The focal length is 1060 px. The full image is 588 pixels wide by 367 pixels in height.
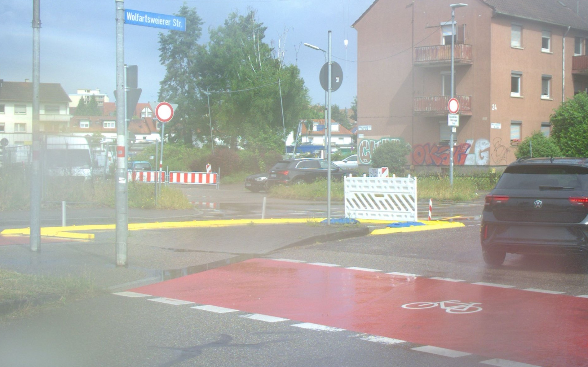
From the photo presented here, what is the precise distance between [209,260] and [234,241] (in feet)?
7.31

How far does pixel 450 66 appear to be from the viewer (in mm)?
60123

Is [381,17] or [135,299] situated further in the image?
[381,17]

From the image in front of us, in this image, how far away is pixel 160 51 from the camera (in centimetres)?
3073

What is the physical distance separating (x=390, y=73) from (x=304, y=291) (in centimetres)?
5165

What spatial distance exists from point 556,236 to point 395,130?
49220mm

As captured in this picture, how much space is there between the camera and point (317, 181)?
43489 mm

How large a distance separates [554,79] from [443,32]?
751cm

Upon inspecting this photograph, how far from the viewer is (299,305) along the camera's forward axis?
1094 cm

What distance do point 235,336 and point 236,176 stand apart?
57.6m

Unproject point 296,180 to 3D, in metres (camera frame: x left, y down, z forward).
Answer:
(-0.09, -0.13, 46.83)

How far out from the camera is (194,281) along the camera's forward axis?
42.6ft

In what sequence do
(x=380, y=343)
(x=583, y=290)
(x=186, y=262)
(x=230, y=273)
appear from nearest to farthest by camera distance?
1. (x=380, y=343)
2. (x=583, y=290)
3. (x=230, y=273)
4. (x=186, y=262)

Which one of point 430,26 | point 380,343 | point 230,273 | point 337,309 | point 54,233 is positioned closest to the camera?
point 380,343

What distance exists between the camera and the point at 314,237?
18011 millimetres

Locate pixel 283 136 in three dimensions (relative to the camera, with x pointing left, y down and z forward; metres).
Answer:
(0.71, -3.15, 71.94)

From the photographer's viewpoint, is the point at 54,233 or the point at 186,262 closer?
the point at 186,262

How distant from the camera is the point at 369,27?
63.9 meters

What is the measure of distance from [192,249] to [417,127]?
45.5 metres

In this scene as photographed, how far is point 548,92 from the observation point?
202ft

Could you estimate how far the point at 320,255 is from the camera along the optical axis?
16266mm

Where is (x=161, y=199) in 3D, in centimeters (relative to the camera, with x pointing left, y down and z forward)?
(367, 43, 2944)

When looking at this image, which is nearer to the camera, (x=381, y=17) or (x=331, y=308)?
(x=331, y=308)
